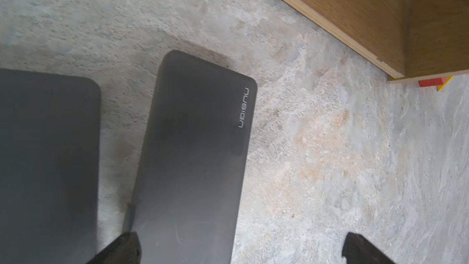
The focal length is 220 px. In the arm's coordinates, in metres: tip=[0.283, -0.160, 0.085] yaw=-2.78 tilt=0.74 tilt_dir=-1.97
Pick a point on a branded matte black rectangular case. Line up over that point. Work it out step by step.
Branded matte black rectangular case: pixel (186, 201)
Where the gripper would land: (197, 202)
Error right in the image ≈ -0.008 m
Error up in the image ≈ 0.002 m
Image right, in the arm's axes = (cos(yaw), sin(yaw)) = (cos(-2.78), sin(-2.78)) = (-0.935, -0.354)
Image up, in the arm's axes = (-sin(yaw), cos(yaw)) = (0.354, -0.935)
Move = error right × image right + error up × image up = -0.008 × (-0.935, -0.354) + 0.002 × (0.354, -0.935) = (0.008, 0.001) m
New position = tip + move = (0.283, -0.160) + (0.008, 0.001) = (0.291, -0.159) m
Length of the move = √(0.008² + 0.001²) = 0.008 m
Lined up before the move (within 0.02 m)? 0.008 < 0.02, so yes
